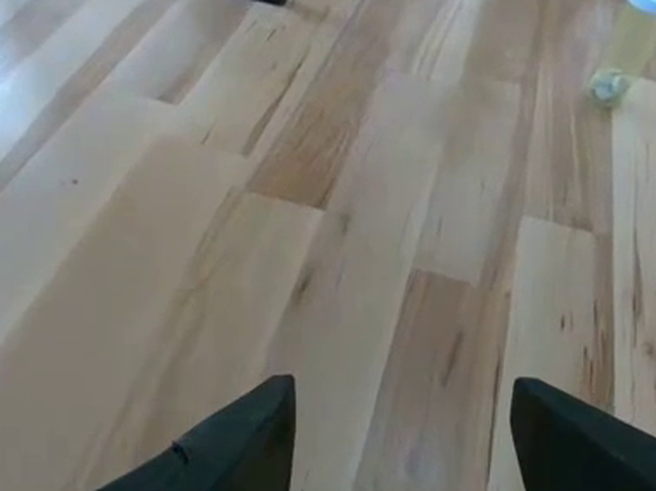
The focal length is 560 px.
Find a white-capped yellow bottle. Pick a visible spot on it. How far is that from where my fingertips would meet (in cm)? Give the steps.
Where the fingertips would meet: at (415, 405), depth ≈ 11.0 cm
White-capped yellow bottle: at (649, 18), depth ≈ 27.4 cm
Forward = object depth − fingertip depth = 27.4 − 11.0 = 16.4 cm
Right of the fingertips ≈ 13.1 cm
Down from the fingertips ≈ -16.2 cm
Distance = √(forward² + right² + down²) = √(16.4² + 13.1² + (-16.2)²) = 26.5 cm
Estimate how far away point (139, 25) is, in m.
0.315
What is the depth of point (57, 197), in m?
0.239
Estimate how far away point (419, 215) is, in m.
0.255
